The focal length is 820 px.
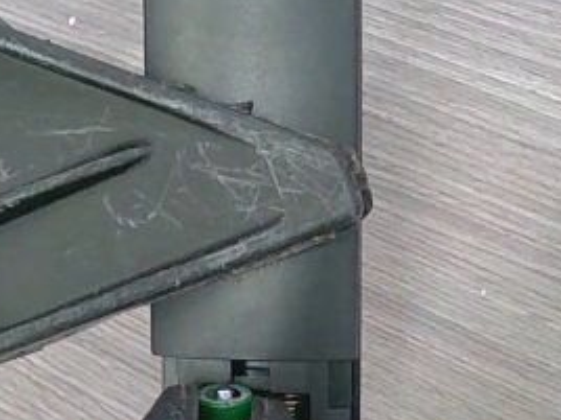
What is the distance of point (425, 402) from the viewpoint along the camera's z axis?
0.297 meters

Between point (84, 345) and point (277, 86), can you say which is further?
point (84, 345)

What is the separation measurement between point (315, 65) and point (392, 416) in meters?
0.189

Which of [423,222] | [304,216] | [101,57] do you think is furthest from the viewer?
[101,57]

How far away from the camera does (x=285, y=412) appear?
0.433 ft

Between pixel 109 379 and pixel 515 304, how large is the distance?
0.524ft

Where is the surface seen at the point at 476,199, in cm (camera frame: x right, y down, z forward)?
(7.3, -0.3, 31.6)

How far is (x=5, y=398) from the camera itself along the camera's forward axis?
1.082 ft

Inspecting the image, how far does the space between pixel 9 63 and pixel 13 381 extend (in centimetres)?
22.3

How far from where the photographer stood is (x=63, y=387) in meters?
0.326

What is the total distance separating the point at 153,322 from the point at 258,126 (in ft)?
0.133

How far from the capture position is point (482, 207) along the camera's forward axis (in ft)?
1.032

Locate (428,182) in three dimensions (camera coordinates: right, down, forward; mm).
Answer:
(56, -10, 322)

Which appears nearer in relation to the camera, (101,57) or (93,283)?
(93,283)

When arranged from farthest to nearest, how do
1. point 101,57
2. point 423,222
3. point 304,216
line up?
1. point 101,57
2. point 423,222
3. point 304,216

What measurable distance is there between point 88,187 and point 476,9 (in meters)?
0.241

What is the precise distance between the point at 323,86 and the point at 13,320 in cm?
6.6

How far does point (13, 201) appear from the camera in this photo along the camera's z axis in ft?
0.436

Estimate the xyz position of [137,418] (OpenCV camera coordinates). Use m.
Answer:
(-0.057, 0.083, 0.316)

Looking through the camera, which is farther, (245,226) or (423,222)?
(423,222)

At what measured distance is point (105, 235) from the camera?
13.7cm

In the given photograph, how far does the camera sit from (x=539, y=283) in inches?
11.88

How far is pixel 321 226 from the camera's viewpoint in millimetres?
133
